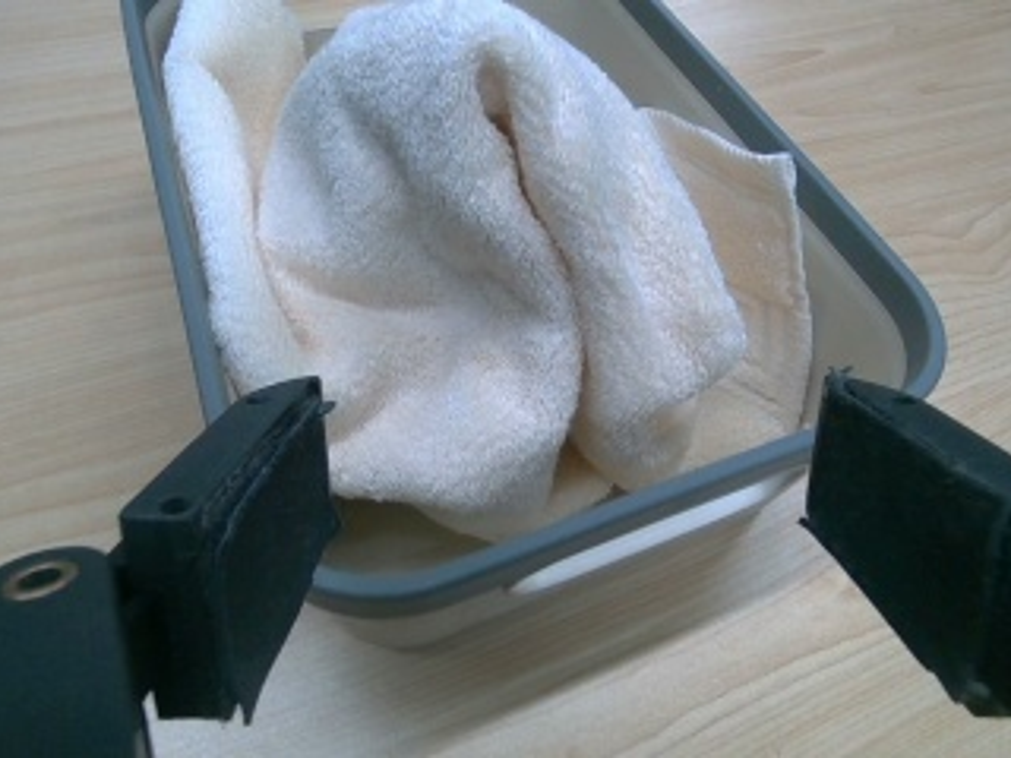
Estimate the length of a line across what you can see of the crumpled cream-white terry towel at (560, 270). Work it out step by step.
Actual span ≈ 17.7 cm
Opposite edges: (206, 270), (804, 270)
Span in the image = 804 - 206 = 598 px
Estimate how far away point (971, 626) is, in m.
0.071
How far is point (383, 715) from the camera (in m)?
0.202
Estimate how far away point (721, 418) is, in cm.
24.9
